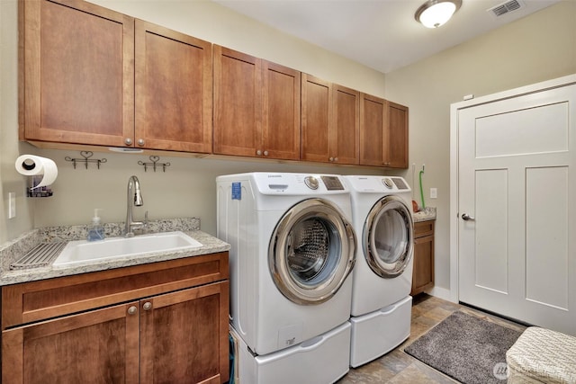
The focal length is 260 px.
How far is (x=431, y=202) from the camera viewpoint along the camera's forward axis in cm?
293

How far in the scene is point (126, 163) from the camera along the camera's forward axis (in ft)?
5.82

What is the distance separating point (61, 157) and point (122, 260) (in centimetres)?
92

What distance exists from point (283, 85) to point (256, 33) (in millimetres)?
671

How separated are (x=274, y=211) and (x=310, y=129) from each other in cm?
111

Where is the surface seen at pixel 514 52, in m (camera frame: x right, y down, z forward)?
(2.03, -1.25, 2.32)

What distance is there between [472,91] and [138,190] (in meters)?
3.10

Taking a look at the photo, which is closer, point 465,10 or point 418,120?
point 465,10

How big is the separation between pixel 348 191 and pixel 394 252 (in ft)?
2.51

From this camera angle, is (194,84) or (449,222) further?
(449,222)

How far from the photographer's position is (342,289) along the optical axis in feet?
5.29

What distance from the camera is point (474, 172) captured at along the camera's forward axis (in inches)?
101

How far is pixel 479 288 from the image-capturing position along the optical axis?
2.55 meters

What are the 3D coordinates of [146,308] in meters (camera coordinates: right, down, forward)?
(-0.68, 0.55, 1.23)

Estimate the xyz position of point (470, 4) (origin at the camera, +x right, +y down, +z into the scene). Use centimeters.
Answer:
(145, -150, 206)

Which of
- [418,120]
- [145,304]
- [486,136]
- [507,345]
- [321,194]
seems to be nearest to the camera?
[145,304]

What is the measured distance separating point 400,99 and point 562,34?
4.61ft

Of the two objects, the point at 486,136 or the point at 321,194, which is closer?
the point at 321,194

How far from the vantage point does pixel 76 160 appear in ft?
5.32

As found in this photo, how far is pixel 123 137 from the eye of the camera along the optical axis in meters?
1.45

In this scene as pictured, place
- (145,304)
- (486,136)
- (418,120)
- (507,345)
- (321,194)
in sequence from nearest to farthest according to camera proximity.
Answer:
1. (145,304)
2. (321,194)
3. (507,345)
4. (486,136)
5. (418,120)

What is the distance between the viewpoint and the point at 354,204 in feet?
5.60

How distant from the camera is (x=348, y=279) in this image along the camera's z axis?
1649 millimetres
